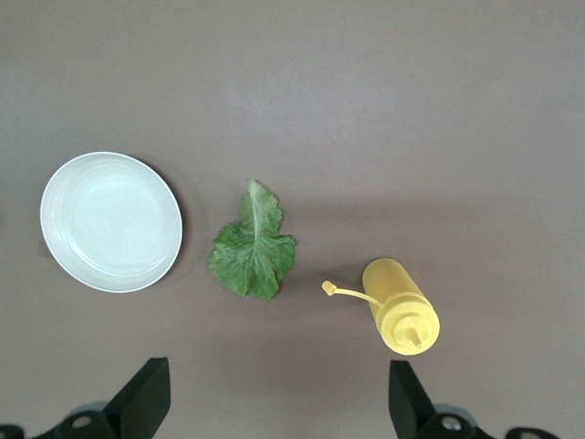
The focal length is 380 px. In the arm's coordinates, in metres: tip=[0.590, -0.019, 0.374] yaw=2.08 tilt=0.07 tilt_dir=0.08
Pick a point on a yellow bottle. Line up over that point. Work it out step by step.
Yellow bottle: pixel (405, 316)
Spot straight below the gripper: (305, 227)
Gap right in the picture ~ 0.105 m
Gap up in the picture ~ -0.064 m
Picture right, in the arm's axes = (cos(yaw), sin(yaw)) = (cos(2.08), sin(2.08)) = (-0.487, 0.873)
Picture up, in the arm's axes = (-sin(yaw), cos(yaw)) = (-0.873, -0.487)
Move = gap right * picture right + gap up * picture up = 0.105 * (-0.487, 0.873) + (-0.064) * (-0.873, -0.487) = (0.005, 0.123) m
Goal = tip + move = (0.590, -0.019) + (0.005, 0.123) = (0.595, 0.104) m
Distance to move = sqrt(0.005**2 + 0.123**2) = 0.123 m
Lined up to begin with (within 0.02 m)? 0.123 >= 0.02, so no
